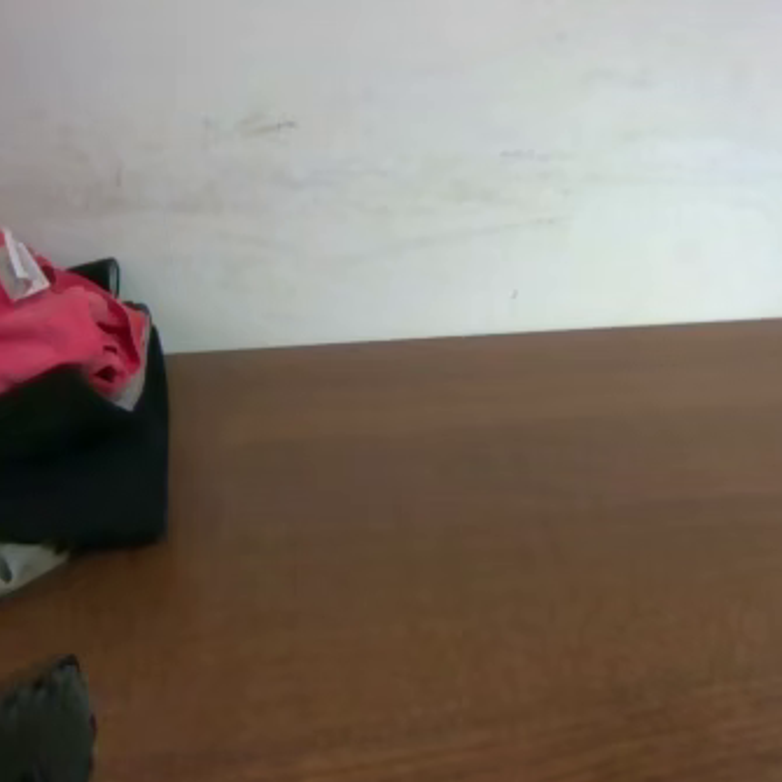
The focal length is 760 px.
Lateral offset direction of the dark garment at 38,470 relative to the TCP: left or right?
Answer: Left.
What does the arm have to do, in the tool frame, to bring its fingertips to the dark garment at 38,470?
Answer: Left: 21.4 cm; down: 11.6 cm; forward: 25.9 cm.
